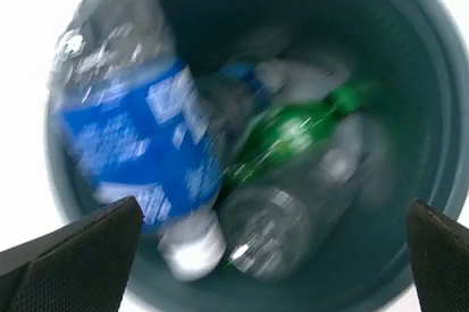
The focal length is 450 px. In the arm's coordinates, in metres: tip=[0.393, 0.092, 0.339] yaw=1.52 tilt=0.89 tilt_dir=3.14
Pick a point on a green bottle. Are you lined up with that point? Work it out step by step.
Green bottle: at (291, 135)
Where the gripper would land, going straight down: (302, 176)
Gap right in the picture ≈ -0.010 m
Gap up in the picture ≈ 0.040 m
Picture right, in the arm's axes = (cos(yaw), sin(yaw)) = (cos(1.52), sin(1.52)) = (0.051, 0.999)
Picture up, in the arm's axes = (-sin(yaw), cos(yaw)) = (-0.999, 0.051)
Move = gap right × picture right + gap up × picture up = -0.010 × (0.051, 0.999) + 0.040 × (-0.999, 0.051) = (-0.040, -0.008) m
Target = tip + move = (0.393, 0.092) + (-0.040, -0.008) = (0.353, 0.084) m
Distance to move = √((-0.040)² + (-0.008)²) = 0.041 m
Lined up (within 0.02 m)? 0.041 ≥ 0.02, so no
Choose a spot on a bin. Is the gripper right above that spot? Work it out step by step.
Bin: at (461, 107)
Where the gripper would land, going straight down: (302, 176)
Gap right in the picture ≈ 0.090 m
Gap up in the picture ≈ 0.045 m
Picture right, in the arm's axes = (cos(yaw), sin(yaw)) = (cos(1.52), sin(1.52)) = (0.051, 0.999)
Picture up, in the arm's axes = (-sin(yaw), cos(yaw)) = (-0.999, 0.051)
Move = gap right × picture right + gap up × picture up = 0.090 × (0.051, 0.999) + 0.045 × (-0.999, 0.051) = (-0.040, 0.092) m
Target = tip + move = (0.393, 0.092) + (-0.040, 0.092) = (0.353, 0.184) m
Distance to move = √((-0.040)² + 0.092²) = 0.100 m
Lined up (within 0.02 m)? 0.100 ≥ 0.02, so no
